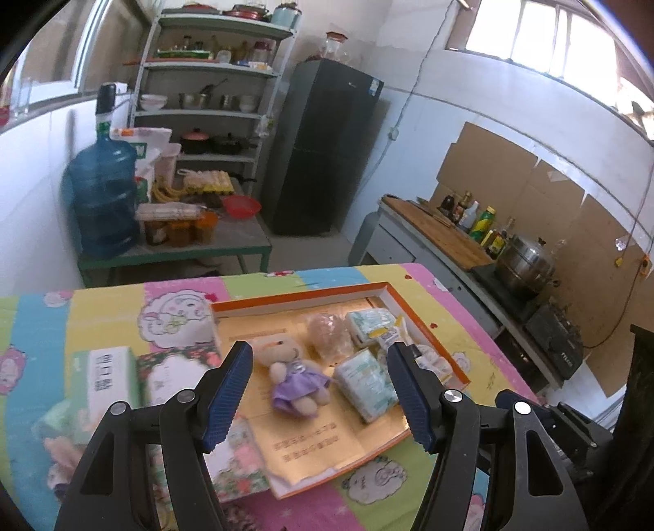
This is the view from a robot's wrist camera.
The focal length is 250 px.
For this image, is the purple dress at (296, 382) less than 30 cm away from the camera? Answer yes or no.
yes
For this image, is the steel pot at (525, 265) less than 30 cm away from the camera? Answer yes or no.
no
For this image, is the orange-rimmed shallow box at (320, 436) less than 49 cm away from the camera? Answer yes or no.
yes
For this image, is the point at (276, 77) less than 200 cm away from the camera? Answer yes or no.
yes
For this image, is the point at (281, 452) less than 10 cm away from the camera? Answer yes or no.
no
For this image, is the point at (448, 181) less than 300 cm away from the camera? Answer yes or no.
yes
